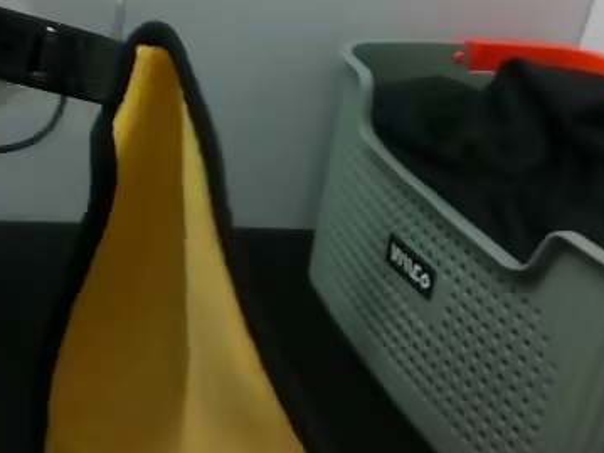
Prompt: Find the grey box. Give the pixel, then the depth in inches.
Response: (490, 362), 23.6 inches

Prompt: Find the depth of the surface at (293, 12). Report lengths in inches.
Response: About 31.1 inches from the camera.

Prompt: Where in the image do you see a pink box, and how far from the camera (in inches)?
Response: I can't find the pink box in this picture.

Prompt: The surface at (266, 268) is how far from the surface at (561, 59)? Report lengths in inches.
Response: Somewhere around 12.3 inches.

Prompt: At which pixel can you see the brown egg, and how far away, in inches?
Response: This image doesn't seem to have a brown egg in it.

